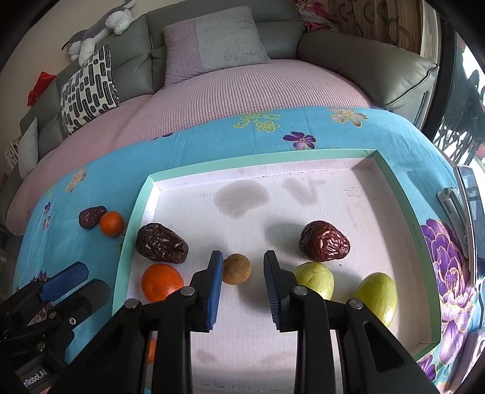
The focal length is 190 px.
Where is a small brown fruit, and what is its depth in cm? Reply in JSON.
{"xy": [236, 269], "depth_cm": 13.6}
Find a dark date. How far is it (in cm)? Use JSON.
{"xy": [161, 244], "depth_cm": 15.8}
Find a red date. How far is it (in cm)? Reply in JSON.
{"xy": [324, 241], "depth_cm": 13.1}
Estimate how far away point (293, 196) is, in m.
0.195
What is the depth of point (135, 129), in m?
0.394
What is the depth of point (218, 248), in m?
0.174
